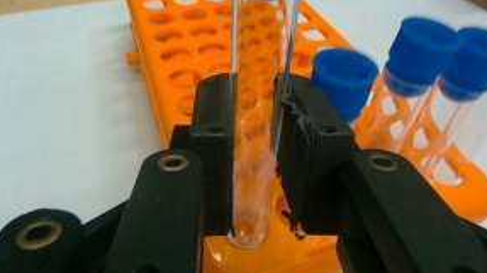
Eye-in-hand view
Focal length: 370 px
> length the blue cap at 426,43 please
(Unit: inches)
0.9
